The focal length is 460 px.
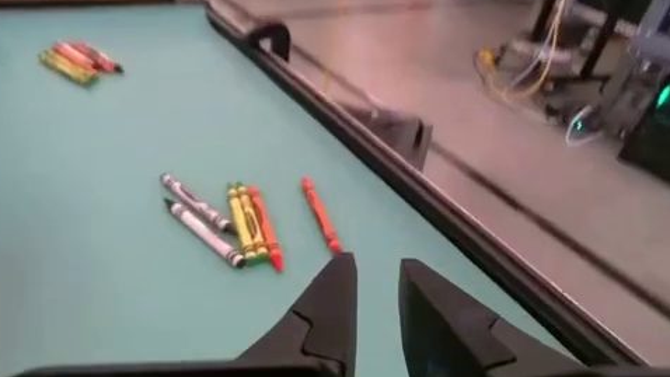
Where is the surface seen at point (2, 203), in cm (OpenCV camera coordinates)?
(-24.5, 1.1, 33.4)

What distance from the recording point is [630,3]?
326.7cm

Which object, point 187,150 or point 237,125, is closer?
point 187,150

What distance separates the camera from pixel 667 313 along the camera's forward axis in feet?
5.266

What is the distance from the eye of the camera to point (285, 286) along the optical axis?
0.307m

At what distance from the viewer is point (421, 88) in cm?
289.0

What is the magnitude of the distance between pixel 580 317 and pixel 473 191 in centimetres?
181.3

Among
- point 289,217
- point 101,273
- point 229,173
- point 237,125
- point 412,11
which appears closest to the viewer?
point 101,273

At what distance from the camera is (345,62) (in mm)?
3048

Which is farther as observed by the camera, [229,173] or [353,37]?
[353,37]

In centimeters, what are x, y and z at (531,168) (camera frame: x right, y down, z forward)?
(100.7, -10.0, 229.3)

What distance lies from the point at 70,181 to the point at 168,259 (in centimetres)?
12.2

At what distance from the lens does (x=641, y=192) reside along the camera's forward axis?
2.261 meters

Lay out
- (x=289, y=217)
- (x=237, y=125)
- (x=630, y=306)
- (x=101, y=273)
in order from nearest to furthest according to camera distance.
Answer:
1. (x=101, y=273)
2. (x=289, y=217)
3. (x=237, y=125)
4. (x=630, y=306)

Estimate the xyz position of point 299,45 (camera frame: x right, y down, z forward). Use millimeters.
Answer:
(-245, -982, 3140)

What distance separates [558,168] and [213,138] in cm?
228.0

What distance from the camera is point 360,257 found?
1.110ft

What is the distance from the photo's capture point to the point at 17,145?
39.1 cm

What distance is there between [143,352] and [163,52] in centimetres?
43.3

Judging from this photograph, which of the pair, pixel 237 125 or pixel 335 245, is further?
pixel 237 125

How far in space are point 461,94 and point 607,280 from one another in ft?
5.190

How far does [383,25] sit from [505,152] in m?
1.860

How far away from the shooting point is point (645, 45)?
2762mm
